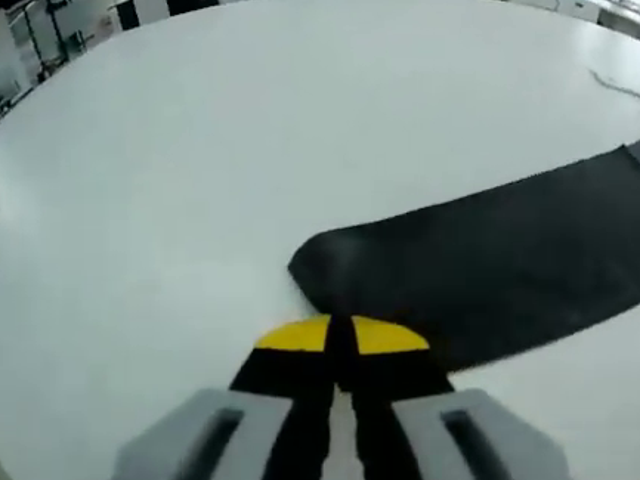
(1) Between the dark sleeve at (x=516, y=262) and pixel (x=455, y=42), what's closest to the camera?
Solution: dark sleeve at (x=516, y=262)
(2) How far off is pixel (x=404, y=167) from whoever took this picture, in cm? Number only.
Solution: 21.0
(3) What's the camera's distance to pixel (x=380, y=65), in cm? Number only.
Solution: 32.3
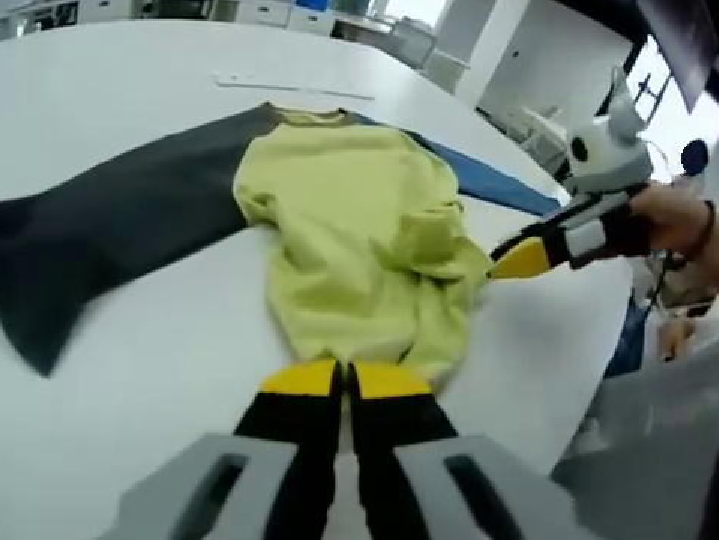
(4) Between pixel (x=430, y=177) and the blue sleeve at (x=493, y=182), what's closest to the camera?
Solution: pixel (x=430, y=177)
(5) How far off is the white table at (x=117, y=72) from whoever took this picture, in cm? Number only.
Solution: 30.6
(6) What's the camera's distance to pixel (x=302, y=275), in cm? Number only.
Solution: 20.1
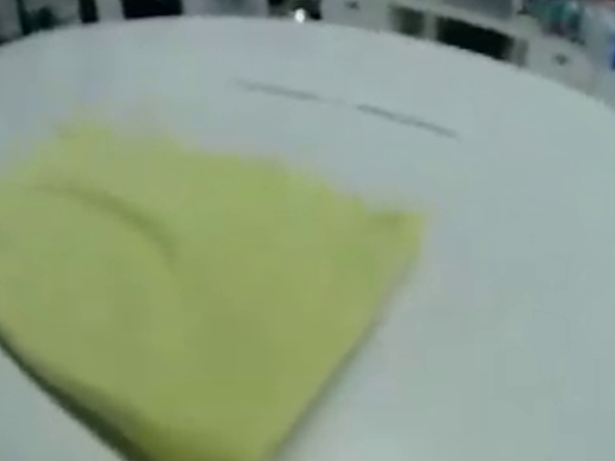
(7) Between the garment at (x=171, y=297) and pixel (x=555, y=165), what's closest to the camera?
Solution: garment at (x=171, y=297)
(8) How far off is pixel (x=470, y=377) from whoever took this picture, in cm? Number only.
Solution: 18.3
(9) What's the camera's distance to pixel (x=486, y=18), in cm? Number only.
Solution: 203.3
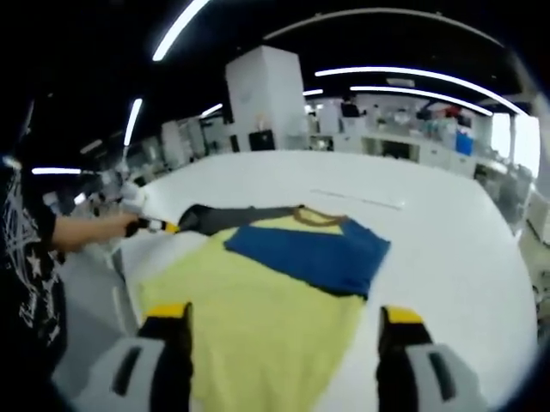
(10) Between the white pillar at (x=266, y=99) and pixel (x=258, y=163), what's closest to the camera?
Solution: pixel (x=258, y=163)
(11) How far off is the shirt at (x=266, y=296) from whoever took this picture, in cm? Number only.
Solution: 25.3
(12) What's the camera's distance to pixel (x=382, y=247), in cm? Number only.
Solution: 29.3
